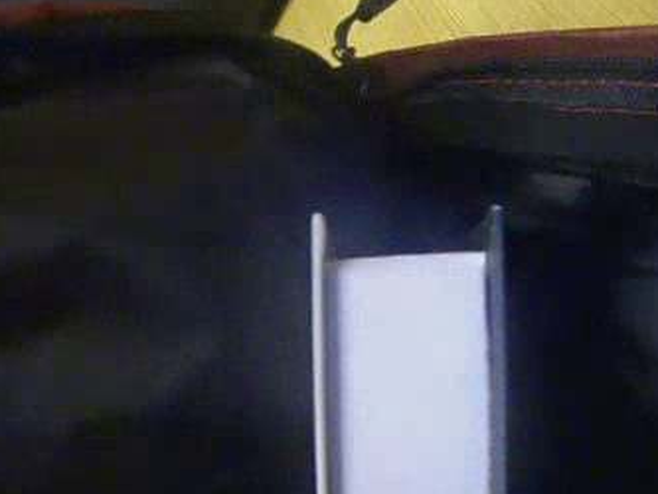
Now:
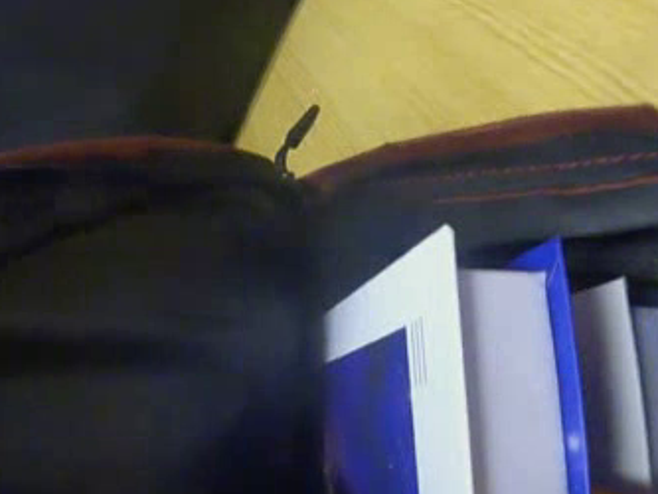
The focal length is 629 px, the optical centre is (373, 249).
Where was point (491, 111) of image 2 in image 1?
[637, 13]
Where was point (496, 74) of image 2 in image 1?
out of view
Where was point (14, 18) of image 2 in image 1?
out of view
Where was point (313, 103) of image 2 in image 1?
out of view
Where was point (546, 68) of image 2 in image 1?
out of view
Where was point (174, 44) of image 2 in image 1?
out of view
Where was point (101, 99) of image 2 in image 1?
out of view
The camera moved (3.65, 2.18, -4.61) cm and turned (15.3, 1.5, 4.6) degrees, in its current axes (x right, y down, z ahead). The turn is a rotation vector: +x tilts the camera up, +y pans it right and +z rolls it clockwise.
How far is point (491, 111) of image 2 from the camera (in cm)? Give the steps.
In image 1: (637, 13)
Lens distortion: too large to triangulate
Depth ≈ 29.0 cm
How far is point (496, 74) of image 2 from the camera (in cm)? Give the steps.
In image 1: out of view, so can't triangulate
Depth ≈ 28.9 cm
